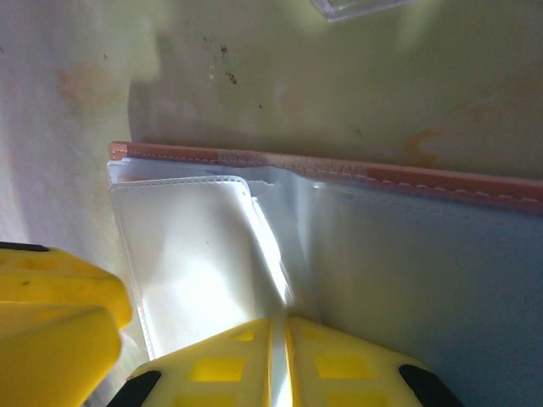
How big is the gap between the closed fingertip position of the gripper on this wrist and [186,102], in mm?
72

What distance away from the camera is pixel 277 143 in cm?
8.1

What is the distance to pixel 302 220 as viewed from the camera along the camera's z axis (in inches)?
3.07

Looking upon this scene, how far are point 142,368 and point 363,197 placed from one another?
56 mm

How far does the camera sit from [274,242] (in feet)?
0.27

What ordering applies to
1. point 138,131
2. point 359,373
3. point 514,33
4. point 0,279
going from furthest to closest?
point 138,131 → point 0,279 → point 359,373 → point 514,33

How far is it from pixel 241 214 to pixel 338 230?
24 mm

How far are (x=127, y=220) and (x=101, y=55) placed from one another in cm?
6.8

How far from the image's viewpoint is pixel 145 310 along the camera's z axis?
0.380 ft

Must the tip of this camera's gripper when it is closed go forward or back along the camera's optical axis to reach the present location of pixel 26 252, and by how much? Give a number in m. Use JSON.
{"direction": "forward", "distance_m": 0.018}

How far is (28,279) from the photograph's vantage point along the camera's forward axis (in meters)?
0.10

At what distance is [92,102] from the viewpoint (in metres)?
0.14

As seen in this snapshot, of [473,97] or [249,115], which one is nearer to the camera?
[473,97]

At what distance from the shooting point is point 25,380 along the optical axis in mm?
65

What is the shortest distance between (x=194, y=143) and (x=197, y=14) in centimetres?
3.5

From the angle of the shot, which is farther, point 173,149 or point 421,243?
point 173,149

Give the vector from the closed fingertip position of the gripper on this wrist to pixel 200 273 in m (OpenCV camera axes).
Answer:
(-0.023, -0.016, 0.004)

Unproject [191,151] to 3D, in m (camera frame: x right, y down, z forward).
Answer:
(-0.025, -0.016, 0.101)

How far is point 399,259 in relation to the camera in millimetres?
65

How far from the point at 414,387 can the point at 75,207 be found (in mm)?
194

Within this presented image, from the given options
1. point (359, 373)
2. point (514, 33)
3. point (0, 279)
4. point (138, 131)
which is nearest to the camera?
point (514, 33)

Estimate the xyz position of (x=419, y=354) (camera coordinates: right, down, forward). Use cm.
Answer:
(3.0, 3.2, 6.8)

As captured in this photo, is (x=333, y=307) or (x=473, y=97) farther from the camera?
(x=333, y=307)

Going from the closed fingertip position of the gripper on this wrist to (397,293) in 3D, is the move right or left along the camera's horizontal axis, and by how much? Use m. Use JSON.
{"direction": "right", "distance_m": 0.023}

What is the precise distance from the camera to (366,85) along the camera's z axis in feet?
0.21

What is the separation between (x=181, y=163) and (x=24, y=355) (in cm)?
6.2

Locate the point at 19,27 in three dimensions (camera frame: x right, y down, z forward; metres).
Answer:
(-0.127, -0.088, 0.164)
